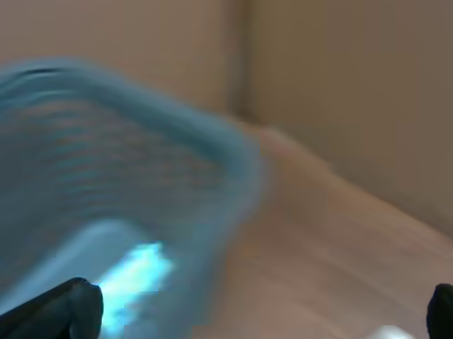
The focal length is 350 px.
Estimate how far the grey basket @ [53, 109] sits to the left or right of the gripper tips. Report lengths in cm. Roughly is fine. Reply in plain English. 22 centimeters to the left.
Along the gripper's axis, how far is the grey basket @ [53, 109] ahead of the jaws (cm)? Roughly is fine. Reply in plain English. The grey basket @ [53, 109] is 29 centimeters ahead.
